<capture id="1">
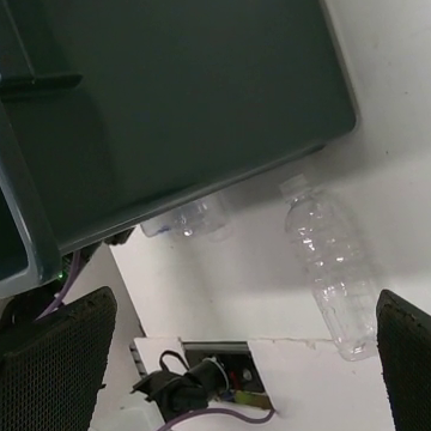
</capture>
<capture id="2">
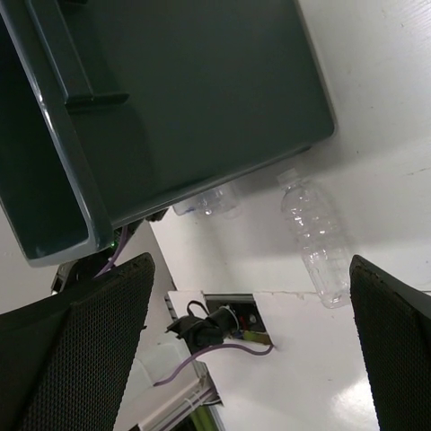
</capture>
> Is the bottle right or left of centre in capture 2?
right
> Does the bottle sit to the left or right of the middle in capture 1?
right
